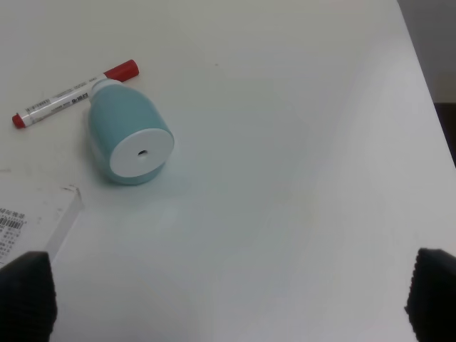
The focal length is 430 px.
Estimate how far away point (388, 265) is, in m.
0.389
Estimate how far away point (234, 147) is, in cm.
46.3
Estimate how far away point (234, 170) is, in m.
0.445
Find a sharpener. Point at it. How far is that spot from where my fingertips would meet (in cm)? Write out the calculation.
Where the fingertips would meet: pixel (238, 279), depth ≈ 12.0 cm
Sharpener: pixel (130, 142), depth ≈ 36.5 cm
Forward = object depth − fingertip depth = 36.5 − 12.0 = 24.5 cm
Right of the fingertips ≈ -8.5 cm
Down from the fingertips ≈ -5.5 cm
Total distance = √(forward² + right² + down²) = √(24.5² + (-8.5)² + (-5.5)²) = 26.5 cm
